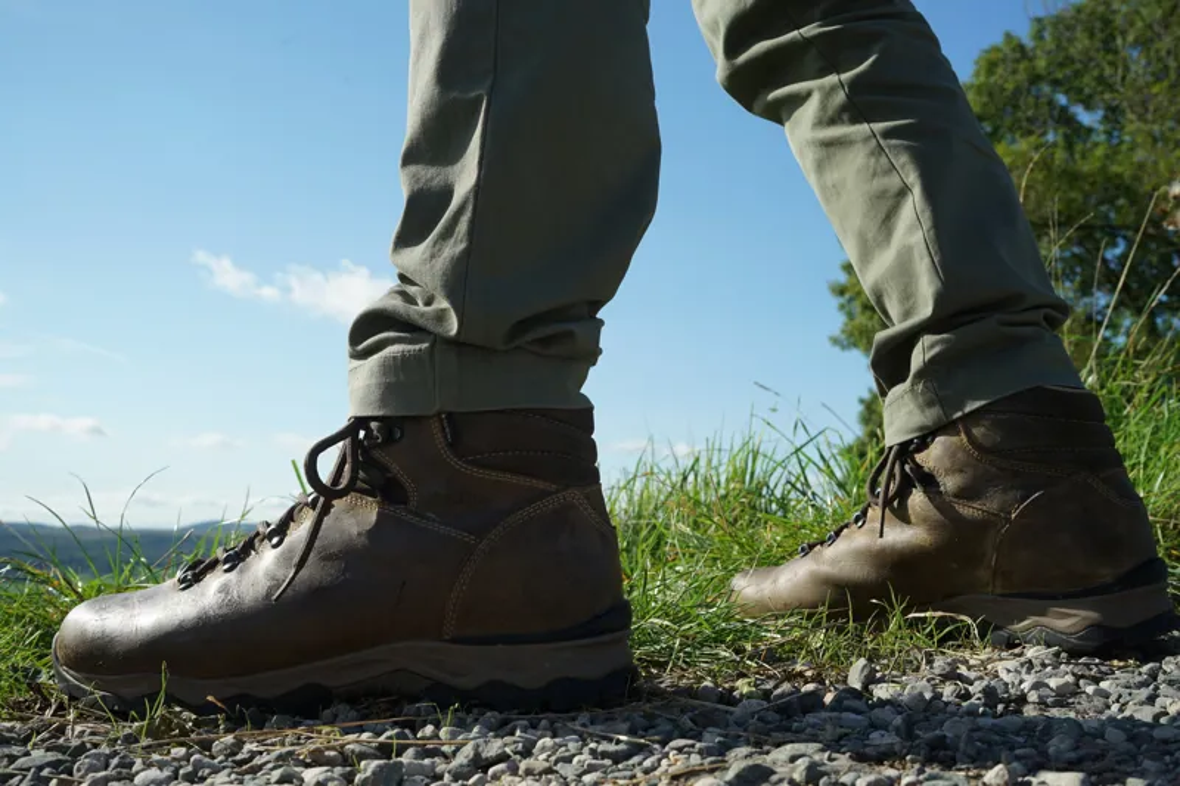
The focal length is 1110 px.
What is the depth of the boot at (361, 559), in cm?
60.4
